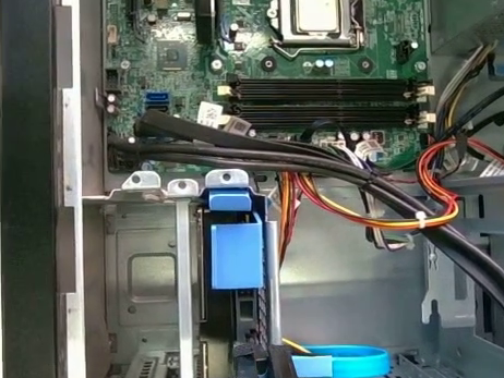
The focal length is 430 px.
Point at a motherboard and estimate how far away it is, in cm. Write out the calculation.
Pixel: (263, 32)
Opposite edges: (105, 46), (424, 46)
Size in pixels = 424 - 105 = 319 px
True size ~ 24.3 cm
Depth = focal length * true size / size in pixels = 430 * 24.3 / 319 = 32.8 cm
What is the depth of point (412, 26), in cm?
33.4
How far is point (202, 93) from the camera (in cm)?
31.8
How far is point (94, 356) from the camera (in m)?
0.26
